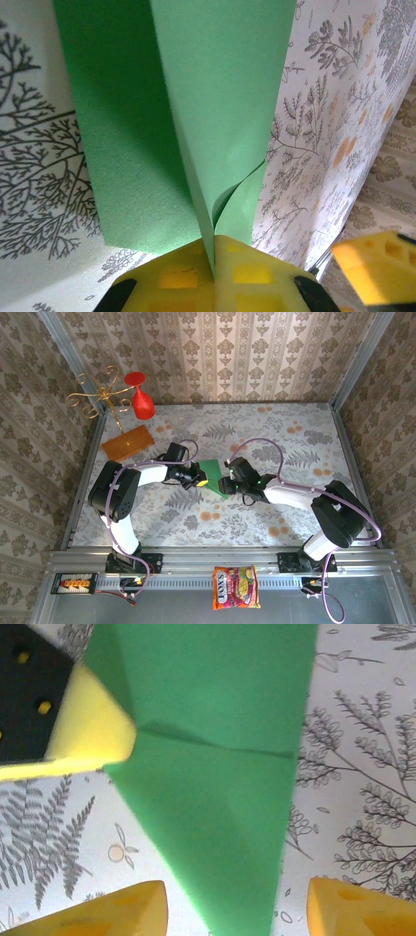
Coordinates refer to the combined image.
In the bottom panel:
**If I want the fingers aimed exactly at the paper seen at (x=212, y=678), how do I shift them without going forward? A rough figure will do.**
In the wrist camera view, aligning the jaws with the paper seen at (x=212, y=678) takes a move of 1 centimeter to the left and 4 centimeters up.

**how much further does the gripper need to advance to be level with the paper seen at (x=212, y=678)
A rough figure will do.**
For the fingertips to be even with the paper seen at (x=212, y=678), the arm must advance 10 centimeters.

